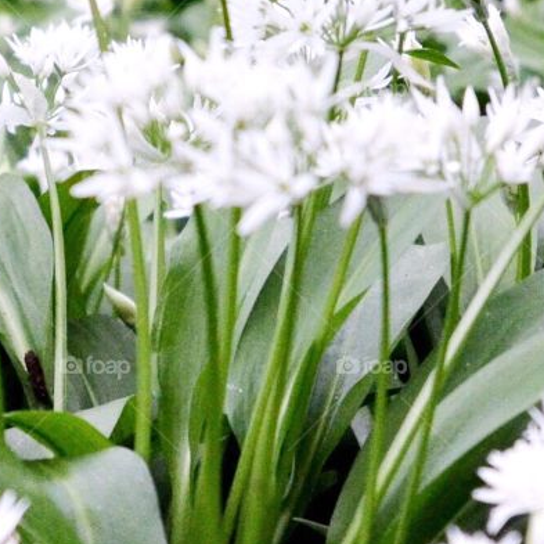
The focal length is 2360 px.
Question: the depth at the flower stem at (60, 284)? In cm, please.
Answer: 58.0

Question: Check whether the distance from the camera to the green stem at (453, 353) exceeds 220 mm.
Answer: yes

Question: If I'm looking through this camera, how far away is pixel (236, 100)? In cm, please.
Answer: 47.7

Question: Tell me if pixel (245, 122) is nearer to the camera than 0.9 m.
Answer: yes

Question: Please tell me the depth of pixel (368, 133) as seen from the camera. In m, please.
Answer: 0.475

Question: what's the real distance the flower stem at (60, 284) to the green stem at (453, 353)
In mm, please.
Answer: 107

